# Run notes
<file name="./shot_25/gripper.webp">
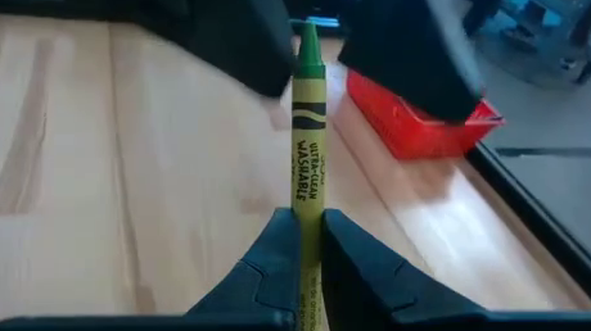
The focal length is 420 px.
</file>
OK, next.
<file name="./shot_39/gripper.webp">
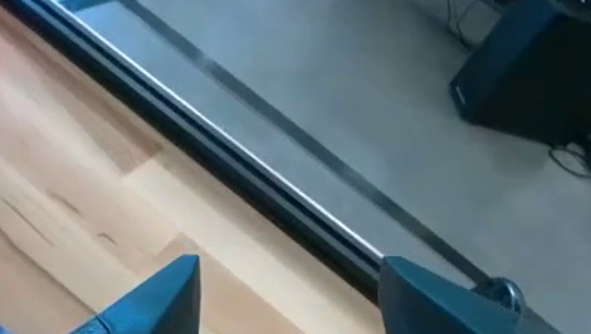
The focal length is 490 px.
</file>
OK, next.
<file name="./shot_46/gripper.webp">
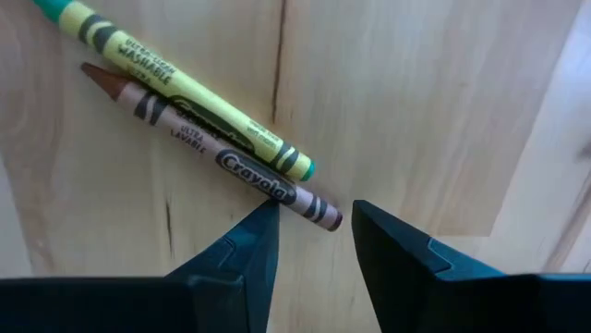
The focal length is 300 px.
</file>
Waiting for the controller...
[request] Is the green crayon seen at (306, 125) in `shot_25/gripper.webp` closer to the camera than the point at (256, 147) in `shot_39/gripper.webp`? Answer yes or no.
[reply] Yes
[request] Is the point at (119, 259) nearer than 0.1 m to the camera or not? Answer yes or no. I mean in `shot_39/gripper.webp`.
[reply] No
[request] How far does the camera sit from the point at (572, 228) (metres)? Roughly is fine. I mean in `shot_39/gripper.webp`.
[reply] 2.01 m
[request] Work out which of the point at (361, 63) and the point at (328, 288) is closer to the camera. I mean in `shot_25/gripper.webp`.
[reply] The point at (328, 288)
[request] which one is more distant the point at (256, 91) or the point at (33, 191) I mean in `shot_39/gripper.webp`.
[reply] The point at (256, 91)
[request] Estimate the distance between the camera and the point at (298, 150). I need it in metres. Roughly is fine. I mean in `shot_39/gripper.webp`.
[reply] 1.69 m
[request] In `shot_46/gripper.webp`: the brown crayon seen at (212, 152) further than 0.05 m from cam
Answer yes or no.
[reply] Yes
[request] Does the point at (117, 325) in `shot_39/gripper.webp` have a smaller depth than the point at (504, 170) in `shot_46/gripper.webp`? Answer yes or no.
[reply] Yes
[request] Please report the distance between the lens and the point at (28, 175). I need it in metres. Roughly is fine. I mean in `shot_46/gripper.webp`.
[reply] 0.09 m
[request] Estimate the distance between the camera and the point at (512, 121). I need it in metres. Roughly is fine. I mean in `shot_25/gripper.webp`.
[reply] 2.50 m
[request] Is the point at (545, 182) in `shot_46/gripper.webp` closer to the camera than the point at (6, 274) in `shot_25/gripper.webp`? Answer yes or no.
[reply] Yes
